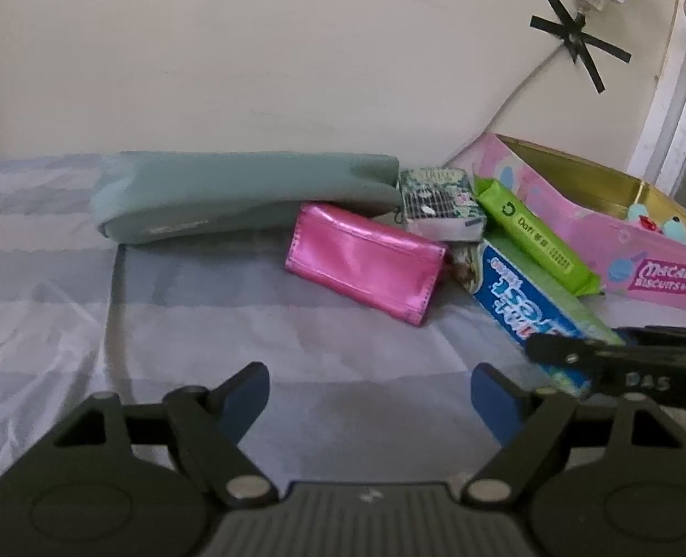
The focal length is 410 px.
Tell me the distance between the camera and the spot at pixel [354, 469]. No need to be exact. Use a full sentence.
The distance from the camera to the spot at pixel [354, 469] is 160 mm.
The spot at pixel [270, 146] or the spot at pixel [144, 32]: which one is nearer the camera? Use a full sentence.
Depth-wise, of the spot at pixel [270, 146] and the spot at pixel [144, 32], the nearer is the spot at pixel [144, 32].
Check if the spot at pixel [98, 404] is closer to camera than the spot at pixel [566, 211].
yes
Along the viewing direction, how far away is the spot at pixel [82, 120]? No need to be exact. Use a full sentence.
The spot at pixel [82, 120] appears at a camera distance of 409 mm.
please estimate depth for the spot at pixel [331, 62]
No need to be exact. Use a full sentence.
The spot at pixel [331, 62] sits 448 mm from the camera.
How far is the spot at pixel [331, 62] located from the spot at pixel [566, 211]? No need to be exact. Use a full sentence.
distance from the spot at pixel [331, 62] to the spot at pixel [566, 211] is roughly 327 mm
